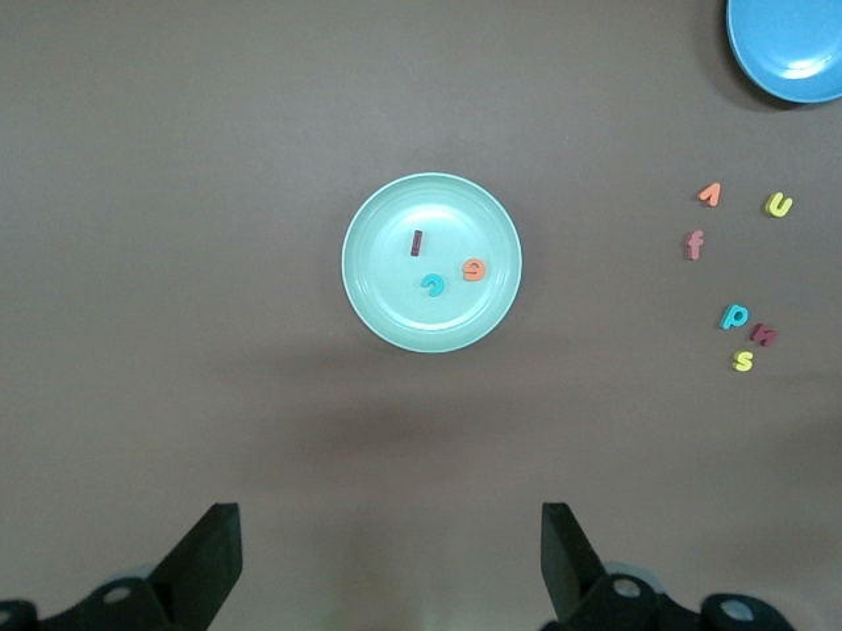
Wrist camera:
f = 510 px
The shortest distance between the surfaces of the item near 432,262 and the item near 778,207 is 0.297 m.
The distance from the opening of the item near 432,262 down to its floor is 0.018 m.
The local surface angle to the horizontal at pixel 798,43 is 0 deg.
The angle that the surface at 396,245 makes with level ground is 1 deg.
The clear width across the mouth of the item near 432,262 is 0.185 m.
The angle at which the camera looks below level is 80 deg.
